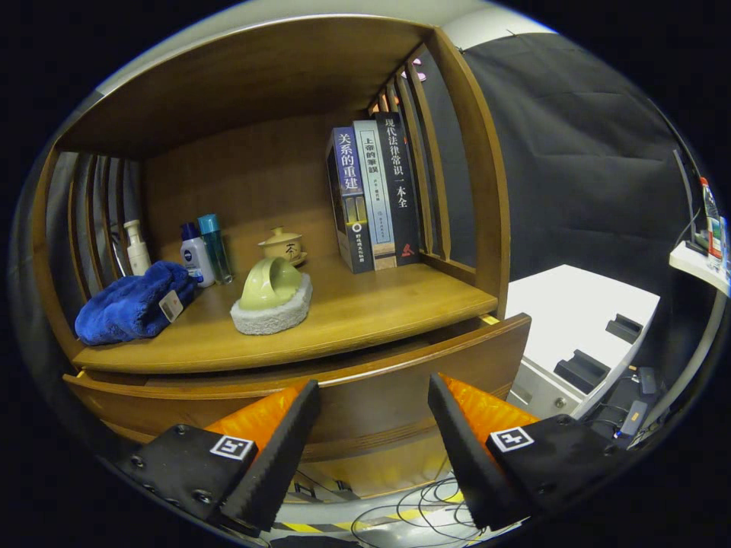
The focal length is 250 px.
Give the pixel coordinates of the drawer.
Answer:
(331, 396)

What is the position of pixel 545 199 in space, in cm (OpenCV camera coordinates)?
(79.8, -39.5, 84.9)

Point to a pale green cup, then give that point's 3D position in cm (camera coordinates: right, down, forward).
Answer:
[270,283], at (-8.8, 1.0, 22.0)

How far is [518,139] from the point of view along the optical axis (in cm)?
84.0

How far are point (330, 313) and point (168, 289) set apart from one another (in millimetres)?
246

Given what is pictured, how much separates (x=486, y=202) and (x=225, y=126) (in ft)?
1.804

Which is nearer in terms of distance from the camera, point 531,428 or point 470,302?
point 531,428

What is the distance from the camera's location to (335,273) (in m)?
0.380

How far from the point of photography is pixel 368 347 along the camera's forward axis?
207 mm

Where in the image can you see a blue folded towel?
(130, 304)

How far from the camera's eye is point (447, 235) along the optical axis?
0.301 m

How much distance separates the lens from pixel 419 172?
0.319 m

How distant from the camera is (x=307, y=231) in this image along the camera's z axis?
523mm

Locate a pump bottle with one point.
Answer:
(136, 247)

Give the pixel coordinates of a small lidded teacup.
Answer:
[282,245]

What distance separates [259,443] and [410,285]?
0.811 ft

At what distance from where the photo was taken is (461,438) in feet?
0.231

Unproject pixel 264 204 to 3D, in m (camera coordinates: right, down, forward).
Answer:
(-0.215, -0.173, 0.486)

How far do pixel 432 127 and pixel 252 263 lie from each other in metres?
0.460

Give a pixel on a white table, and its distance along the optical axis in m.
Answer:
(576, 313), 0.368 m

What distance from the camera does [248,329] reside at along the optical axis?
0.208m

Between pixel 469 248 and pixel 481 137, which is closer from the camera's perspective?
pixel 481 137
